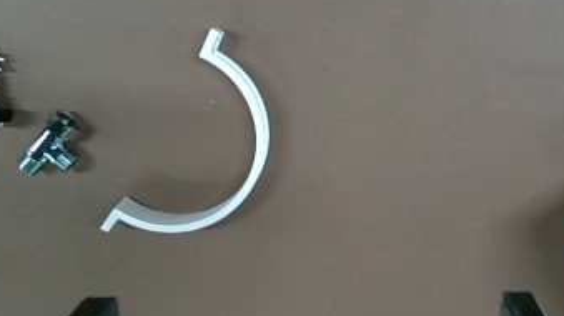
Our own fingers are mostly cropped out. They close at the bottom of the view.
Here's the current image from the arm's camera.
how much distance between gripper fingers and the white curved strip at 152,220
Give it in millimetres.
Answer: 422
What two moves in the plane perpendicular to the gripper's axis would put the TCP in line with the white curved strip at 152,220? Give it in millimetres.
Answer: left 163 and down 103
